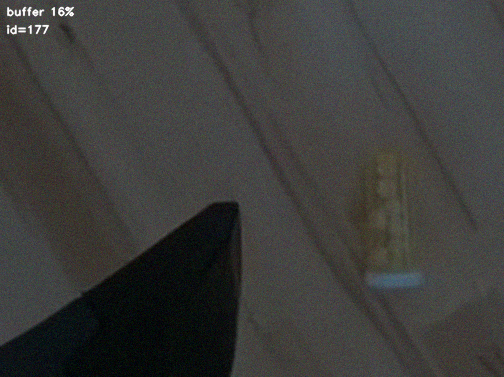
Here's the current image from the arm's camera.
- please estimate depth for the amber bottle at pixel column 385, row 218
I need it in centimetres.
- 36.5 cm
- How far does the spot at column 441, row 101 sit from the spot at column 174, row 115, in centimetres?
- 13.1 cm
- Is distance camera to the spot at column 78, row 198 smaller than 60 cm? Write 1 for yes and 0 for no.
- 1
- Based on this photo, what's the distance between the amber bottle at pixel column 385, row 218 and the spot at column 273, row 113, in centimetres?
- 7.4 cm
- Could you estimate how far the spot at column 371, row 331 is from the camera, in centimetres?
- 37.2 cm
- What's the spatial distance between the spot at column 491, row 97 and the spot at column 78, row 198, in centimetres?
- 20.7 cm
